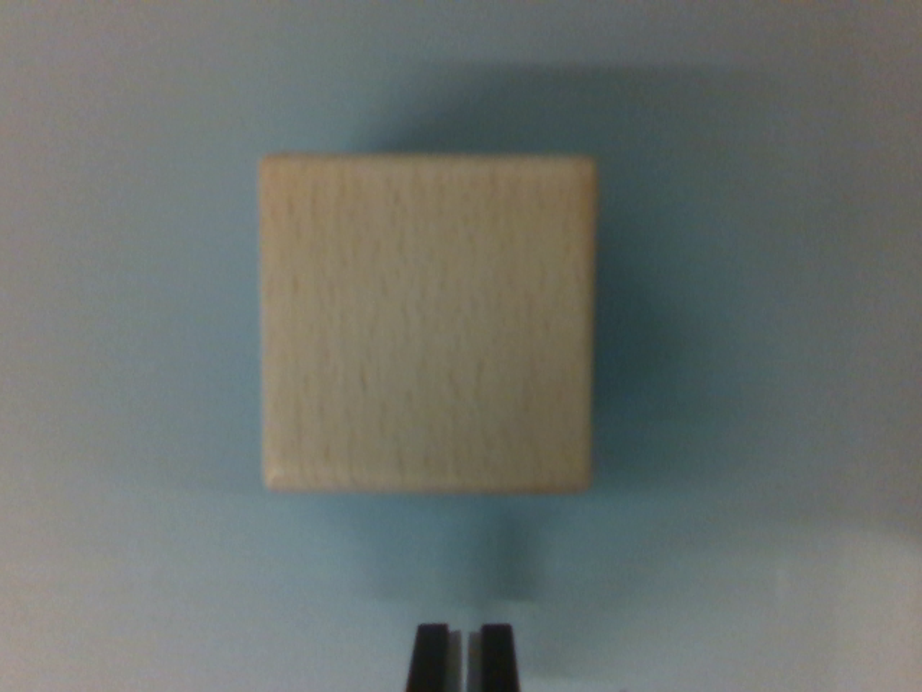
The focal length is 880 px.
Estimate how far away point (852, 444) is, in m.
0.162
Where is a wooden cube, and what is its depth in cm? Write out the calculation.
Position in the image: (427, 280)
Edge pixels: (425, 490), (428, 156)
Span in pixels = sqrt((428 - 425)^2 + (490 - 156)^2) = 334 px
Physical span ≈ 4.4 cm
Distance = focal length * physical span / span in pixels = 880 * 4.4 / 334 = 11.6 cm
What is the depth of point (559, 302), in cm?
11.4
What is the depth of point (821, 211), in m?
0.158
